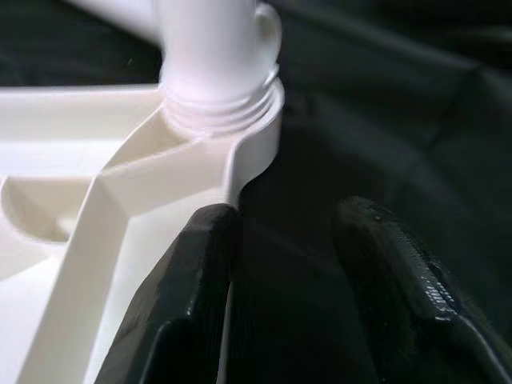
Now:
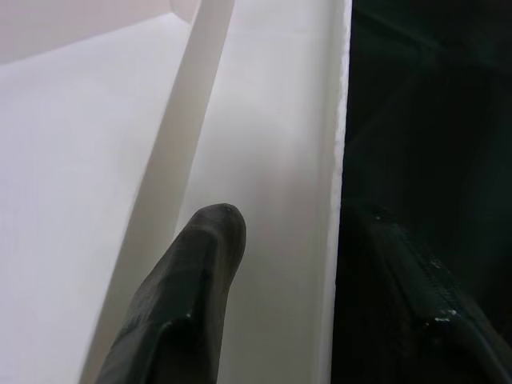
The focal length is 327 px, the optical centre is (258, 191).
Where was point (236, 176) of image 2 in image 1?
out of view
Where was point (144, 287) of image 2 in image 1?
on the gripper
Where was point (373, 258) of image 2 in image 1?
on the gripper
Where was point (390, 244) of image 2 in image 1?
on the gripper
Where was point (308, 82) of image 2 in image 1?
hidden
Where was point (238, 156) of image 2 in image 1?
out of view
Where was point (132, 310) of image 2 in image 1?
on the gripper
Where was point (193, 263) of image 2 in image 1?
on the gripper
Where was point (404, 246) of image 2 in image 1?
on the gripper
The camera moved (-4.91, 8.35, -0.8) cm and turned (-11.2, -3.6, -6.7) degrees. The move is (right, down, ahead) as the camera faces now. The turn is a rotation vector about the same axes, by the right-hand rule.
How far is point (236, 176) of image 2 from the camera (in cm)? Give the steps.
In image 1: out of view, so can't triangulate
Depth ≈ 15.5 cm
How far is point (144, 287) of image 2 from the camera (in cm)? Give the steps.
In image 1: it moves with the camera, so can't triangulate
Depth ≈ 6.3 cm
